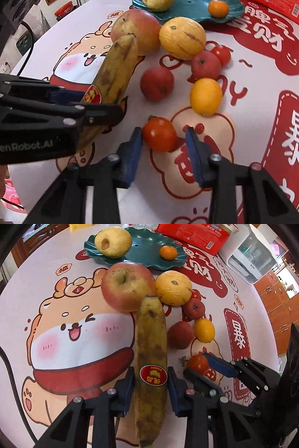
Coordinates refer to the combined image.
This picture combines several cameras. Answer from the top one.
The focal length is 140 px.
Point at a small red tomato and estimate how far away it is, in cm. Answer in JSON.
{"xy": [159, 134], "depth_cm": 10.9}
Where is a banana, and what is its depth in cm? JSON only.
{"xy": [117, 72], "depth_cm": 12.1}
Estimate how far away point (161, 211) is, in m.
0.091
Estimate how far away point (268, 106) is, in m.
0.132
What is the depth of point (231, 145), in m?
0.117
